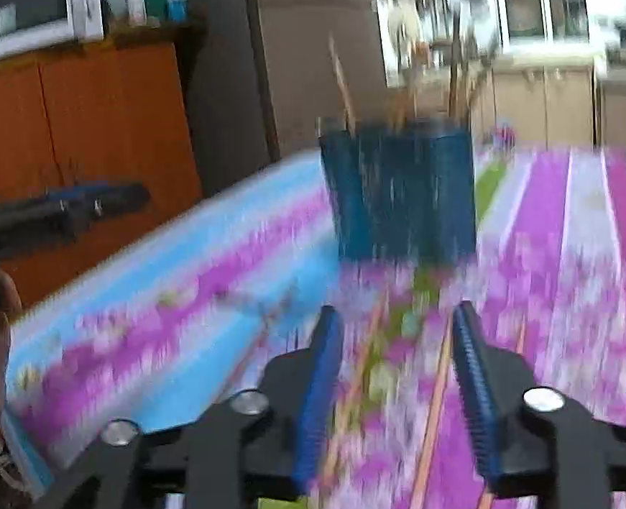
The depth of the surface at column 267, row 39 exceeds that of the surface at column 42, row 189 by 5.8 inches.
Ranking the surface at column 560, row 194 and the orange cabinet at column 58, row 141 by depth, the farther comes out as the orange cabinet at column 58, row 141.
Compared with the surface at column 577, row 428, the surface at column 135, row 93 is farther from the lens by 37.4 inches.
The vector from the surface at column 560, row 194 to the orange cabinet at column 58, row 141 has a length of 39.6 inches.
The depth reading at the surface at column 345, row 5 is 46.9 inches.
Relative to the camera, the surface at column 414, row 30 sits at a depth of 113.2 inches.
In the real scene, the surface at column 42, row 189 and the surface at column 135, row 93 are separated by 13.5 inches, point to point.
